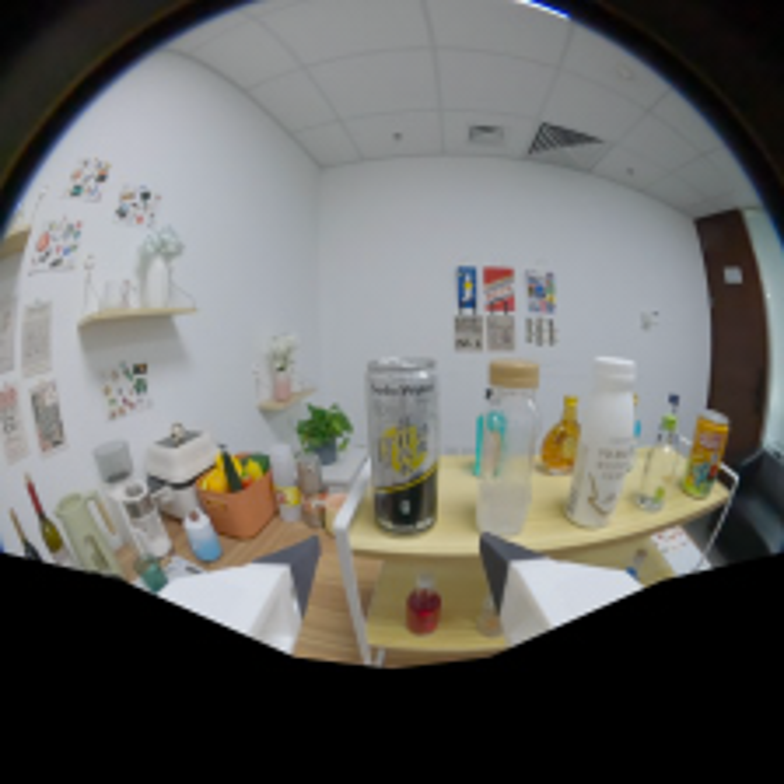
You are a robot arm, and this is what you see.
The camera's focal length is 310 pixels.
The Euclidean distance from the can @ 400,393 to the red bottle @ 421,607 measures 24 cm.
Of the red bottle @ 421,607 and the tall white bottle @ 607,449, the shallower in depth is the tall white bottle.
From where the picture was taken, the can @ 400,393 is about 21 cm away.
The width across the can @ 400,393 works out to 5 cm.
